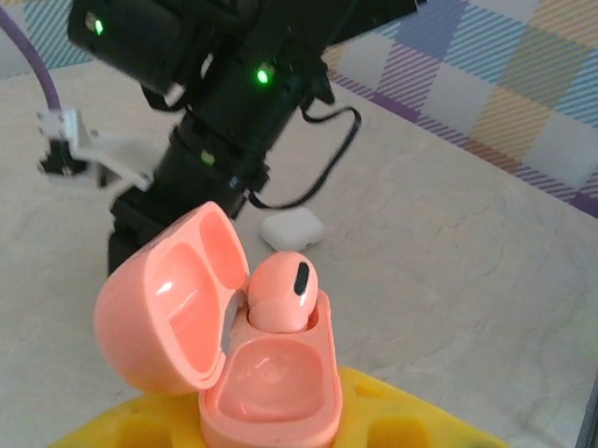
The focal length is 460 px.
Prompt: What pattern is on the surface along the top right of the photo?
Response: It has a plaid pattern of coloured checks with diagonal hatching.

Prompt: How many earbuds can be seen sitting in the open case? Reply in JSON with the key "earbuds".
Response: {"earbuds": 1}

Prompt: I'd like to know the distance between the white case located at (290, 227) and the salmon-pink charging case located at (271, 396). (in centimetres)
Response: 36.5 cm

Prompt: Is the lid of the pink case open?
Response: Yes, the lid of the pink case is open.

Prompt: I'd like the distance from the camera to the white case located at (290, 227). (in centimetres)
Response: 43.1 cm

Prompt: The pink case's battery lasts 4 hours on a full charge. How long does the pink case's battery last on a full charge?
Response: The pink case's battery lasts 4 hours on a full charge.

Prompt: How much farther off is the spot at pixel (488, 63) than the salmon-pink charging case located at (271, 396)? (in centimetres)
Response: 62.4 cm

